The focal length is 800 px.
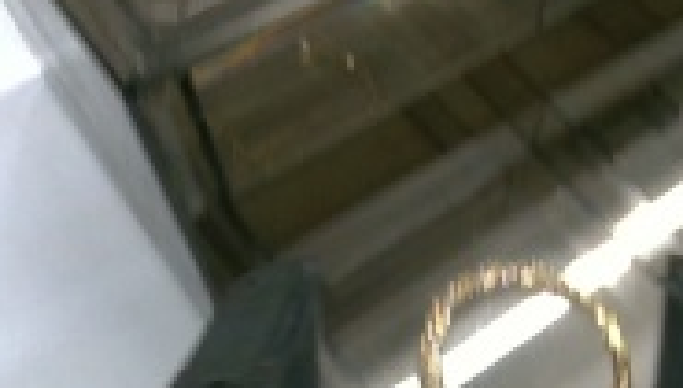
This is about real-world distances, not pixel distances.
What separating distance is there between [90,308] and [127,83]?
0.115 meters

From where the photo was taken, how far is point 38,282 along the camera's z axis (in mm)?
222

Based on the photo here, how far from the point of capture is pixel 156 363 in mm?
205

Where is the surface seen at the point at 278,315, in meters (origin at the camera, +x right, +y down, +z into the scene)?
(-0.007, 0.014, 0.089)

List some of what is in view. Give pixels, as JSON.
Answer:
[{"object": "thin gold ring", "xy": [529, 367]}]

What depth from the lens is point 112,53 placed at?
0.119m

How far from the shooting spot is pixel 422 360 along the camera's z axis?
0.200m

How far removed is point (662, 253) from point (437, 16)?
11.1 centimetres

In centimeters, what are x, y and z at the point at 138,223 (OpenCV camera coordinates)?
(-5.7, 0.9, 23.1)

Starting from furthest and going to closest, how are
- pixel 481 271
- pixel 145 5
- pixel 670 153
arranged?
pixel 670 153 > pixel 481 271 > pixel 145 5

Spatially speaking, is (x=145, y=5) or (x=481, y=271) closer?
(x=145, y=5)

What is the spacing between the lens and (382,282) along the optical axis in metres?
0.214

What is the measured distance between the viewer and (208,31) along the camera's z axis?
12.2 centimetres

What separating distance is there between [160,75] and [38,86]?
163mm

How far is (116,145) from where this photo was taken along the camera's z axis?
0.167 meters

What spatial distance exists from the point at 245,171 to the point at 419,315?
0.280 feet

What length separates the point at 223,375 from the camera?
3.00 inches
